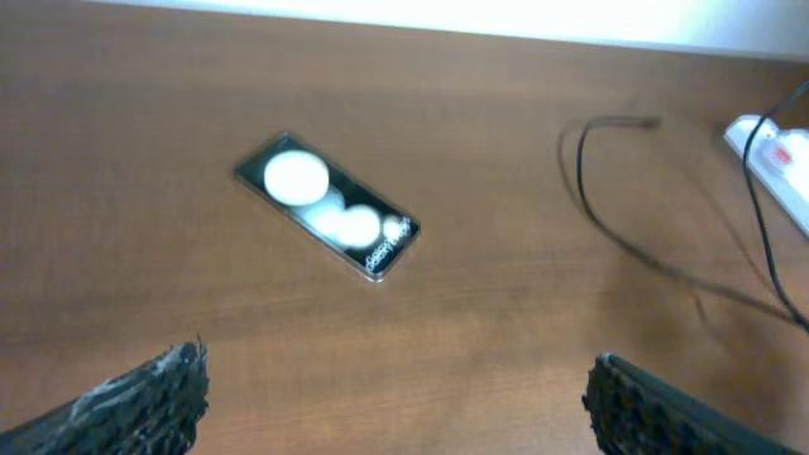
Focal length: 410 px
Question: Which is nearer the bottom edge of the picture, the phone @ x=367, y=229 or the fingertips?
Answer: the fingertips

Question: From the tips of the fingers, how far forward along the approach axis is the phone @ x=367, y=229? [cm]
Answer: 25.0

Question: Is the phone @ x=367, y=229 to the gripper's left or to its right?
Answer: left

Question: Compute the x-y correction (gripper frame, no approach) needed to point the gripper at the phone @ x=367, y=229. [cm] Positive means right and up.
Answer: [-3.3, -8.6]

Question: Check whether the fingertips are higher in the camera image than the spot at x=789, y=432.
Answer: yes

